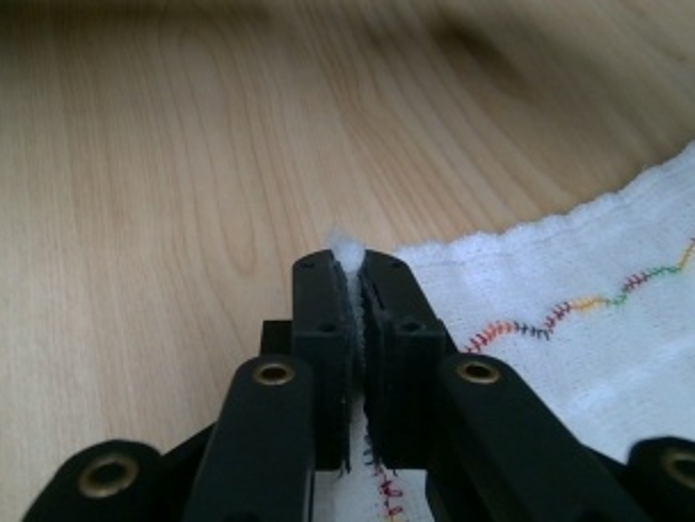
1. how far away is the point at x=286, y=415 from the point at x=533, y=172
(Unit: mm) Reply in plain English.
I'd say 155 millimetres.
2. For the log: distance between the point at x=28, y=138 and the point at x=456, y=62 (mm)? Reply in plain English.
Roughly 162 millimetres in a straight line.
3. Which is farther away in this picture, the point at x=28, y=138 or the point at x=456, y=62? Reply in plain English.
Probably the point at x=456, y=62.
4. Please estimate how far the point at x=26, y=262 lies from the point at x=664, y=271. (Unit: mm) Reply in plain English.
Looks like 197 millimetres.
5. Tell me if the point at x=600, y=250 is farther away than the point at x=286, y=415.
yes
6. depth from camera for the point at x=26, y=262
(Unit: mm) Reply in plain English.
The camera is 126 millimetres from the point at x=26, y=262.
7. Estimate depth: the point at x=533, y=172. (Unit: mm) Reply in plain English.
187 millimetres.
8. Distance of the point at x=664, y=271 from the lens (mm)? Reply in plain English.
Looks like 174 millimetres.
